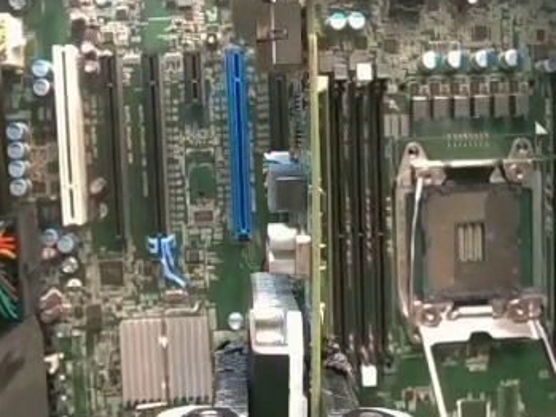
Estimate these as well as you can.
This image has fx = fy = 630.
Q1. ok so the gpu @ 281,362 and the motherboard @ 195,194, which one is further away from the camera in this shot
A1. The motherboard

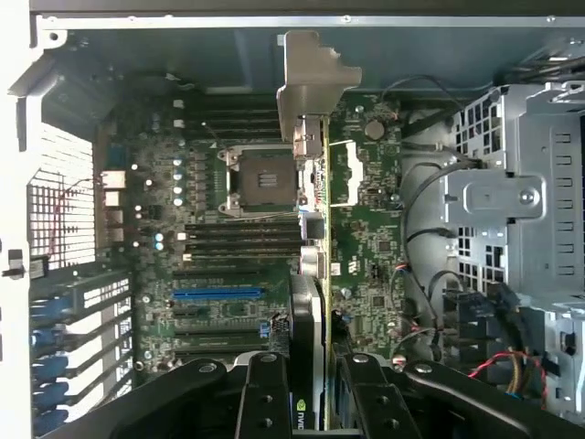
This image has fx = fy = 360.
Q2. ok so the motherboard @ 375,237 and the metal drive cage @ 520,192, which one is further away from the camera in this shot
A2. The motherboard

